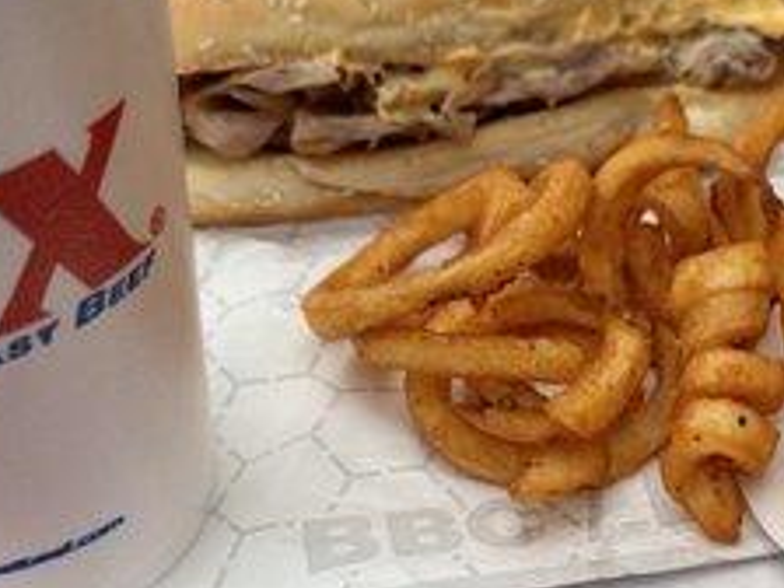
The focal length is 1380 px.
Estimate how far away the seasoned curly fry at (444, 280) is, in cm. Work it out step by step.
Endpoints: (302, 307), (591, 195)
Actual size ≈ 5.4 cm
Apparent size = √((591 − 302)² + (307 − 195)²) = 310 px
Depth = focal length × actual size ÷ apparent size = 1380 × 5.4 ÷ 310 = 24.0 cm
